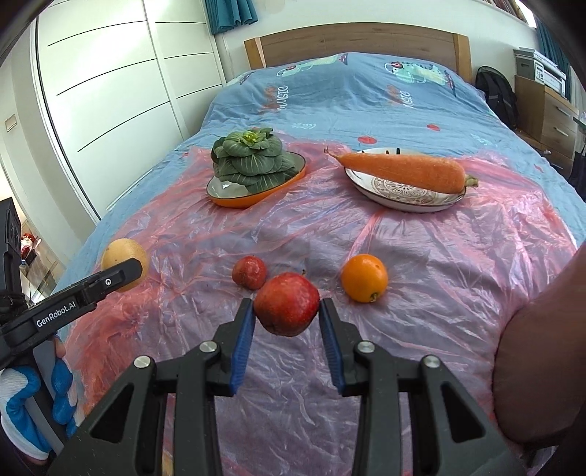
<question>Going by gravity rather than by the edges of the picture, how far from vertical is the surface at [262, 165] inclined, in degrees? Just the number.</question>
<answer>37</answer>
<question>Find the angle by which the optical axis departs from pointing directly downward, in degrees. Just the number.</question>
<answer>47</answer>
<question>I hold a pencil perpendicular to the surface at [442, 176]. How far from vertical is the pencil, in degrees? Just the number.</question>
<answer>57</answer>
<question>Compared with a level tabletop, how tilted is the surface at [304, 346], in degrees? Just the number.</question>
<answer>0</answer>
